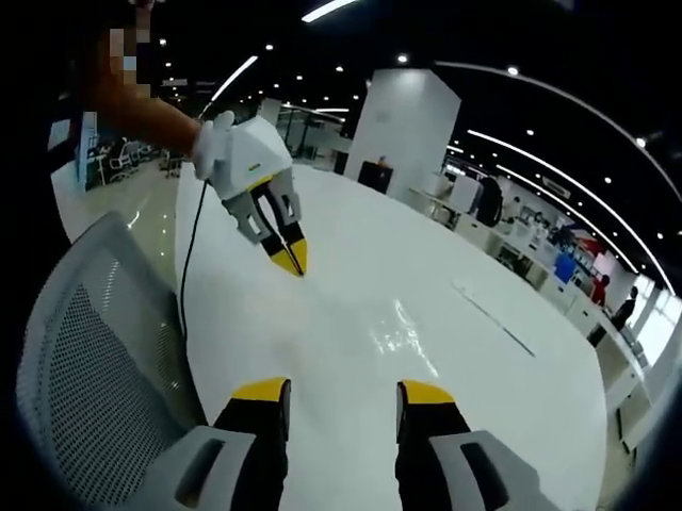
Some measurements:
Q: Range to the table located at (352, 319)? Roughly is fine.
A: about 0.35m
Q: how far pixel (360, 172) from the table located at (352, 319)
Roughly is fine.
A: about 2.48m
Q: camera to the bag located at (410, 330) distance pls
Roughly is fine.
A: about 0.36m
